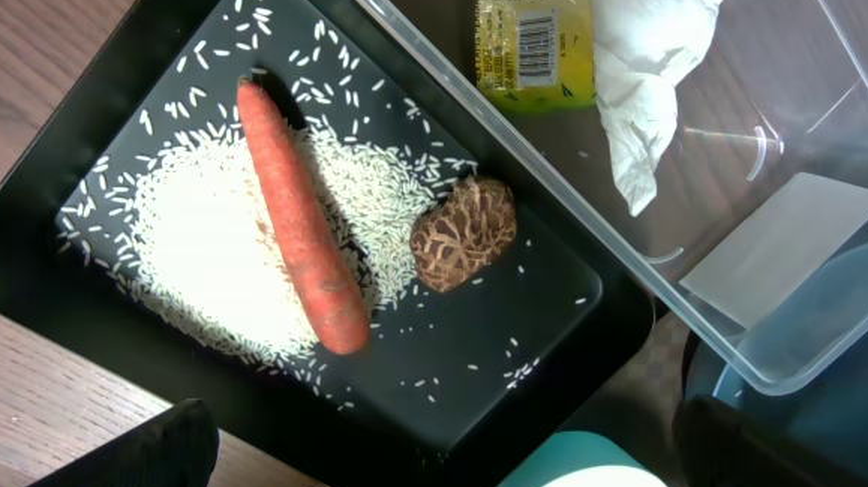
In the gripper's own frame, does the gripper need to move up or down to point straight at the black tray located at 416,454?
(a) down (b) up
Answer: (a) down
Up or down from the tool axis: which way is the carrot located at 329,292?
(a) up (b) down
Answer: (b) down
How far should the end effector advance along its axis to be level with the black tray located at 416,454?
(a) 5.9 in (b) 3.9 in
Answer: (a) 5.9 in
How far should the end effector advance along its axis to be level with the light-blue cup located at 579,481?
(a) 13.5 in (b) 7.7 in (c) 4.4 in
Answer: (c) 4.4 in
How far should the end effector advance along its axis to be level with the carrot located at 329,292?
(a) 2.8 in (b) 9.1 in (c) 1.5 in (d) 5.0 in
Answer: (d) 5.0 in
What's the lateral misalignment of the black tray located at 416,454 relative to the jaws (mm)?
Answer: 19 mm left.
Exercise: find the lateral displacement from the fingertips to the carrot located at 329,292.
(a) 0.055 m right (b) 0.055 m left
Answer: (b) 0.055 m left
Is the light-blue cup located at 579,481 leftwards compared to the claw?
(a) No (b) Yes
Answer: (a) No
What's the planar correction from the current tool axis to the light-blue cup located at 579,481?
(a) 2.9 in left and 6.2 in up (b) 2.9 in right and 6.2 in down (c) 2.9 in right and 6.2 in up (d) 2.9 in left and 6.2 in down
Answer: (b) 2.9 in right and 6.2 in down
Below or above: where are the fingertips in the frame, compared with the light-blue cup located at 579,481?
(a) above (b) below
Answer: (a) above
